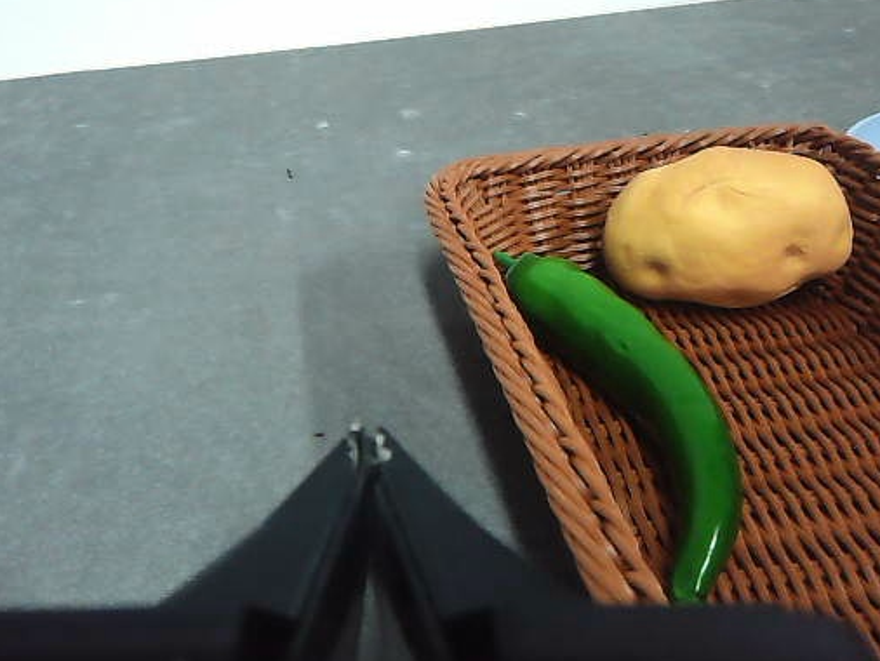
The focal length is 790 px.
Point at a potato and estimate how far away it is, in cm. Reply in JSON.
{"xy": [727, 225], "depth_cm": 29.9}
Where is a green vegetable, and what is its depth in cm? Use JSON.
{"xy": [600, 333], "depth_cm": 28.1}
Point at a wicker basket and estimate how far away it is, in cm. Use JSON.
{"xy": [809, 371], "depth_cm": 29.9}
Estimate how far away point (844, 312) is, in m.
0.327
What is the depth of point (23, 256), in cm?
44.5
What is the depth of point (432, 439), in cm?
30.2
